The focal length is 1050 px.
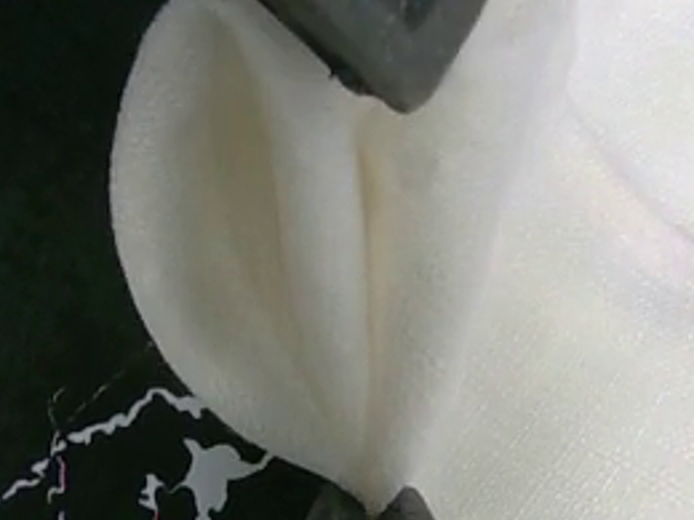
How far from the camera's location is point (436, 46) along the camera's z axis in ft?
0.307

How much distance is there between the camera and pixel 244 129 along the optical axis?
136 millimetres

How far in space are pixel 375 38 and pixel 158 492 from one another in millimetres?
81

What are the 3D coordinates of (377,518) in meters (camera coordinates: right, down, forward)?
(0.004, 0.033, 0.130)

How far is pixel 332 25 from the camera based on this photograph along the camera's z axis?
0.079 meters

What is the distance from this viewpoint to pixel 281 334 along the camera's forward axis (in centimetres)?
14.0

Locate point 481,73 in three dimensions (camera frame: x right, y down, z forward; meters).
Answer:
(0.020, -0.027, 0.155)

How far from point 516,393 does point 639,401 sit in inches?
0.85

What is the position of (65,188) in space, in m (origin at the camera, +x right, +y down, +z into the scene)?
(-0.037, -0.009, 0.140)

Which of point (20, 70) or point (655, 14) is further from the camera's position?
point (655, 14)

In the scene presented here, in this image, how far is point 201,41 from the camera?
0.451ft

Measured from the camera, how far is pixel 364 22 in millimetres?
82

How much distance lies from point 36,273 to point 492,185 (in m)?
0.065

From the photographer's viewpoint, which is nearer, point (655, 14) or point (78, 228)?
point (78, 228)

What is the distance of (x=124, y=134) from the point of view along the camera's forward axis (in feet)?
0.464

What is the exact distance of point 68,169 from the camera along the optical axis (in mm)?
141

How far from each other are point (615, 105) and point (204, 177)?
0.220ft

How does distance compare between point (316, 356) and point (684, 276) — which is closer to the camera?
point (316, 356)

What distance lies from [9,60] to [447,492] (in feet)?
0.276

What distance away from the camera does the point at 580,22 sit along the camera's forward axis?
0.538 feet
